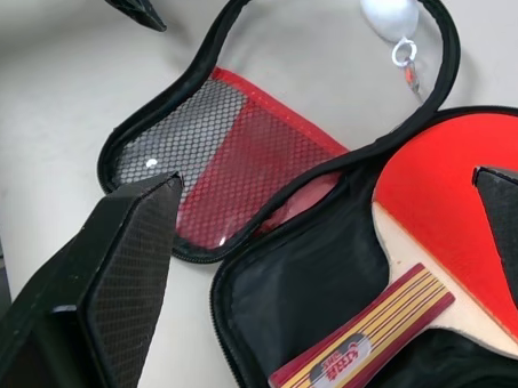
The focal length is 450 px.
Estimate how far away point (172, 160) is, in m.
0.299
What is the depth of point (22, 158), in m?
0.316
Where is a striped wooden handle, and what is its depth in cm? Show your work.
Location: (367, 353)
Edges: (347, 323), (380, 366)
Apparent size = sqrt((380 - 347)^2 + (366 - 323)^2) = 54 px
True size ≈ 2.4 cm
Depth = focal length * true size / apparent size = 450 * 2.4 / 54 = 20.0 cm
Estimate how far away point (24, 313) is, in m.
0.059
